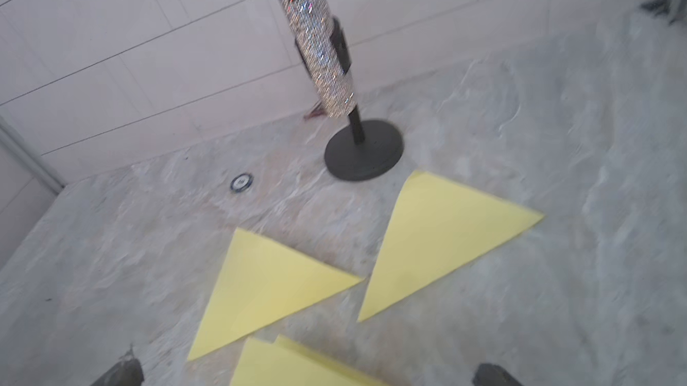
How deep is the microphone stand at pixel (x=363, y=153) relative to the fingertips, in the gripper's pointing direction? Give it in millimetres.
Answer:
383 mm
Is the microphone stand at pixel (x=363, y=153) left or right of the gripper, and by how much? Give it in millimetres.
Answer:
right 75 mm
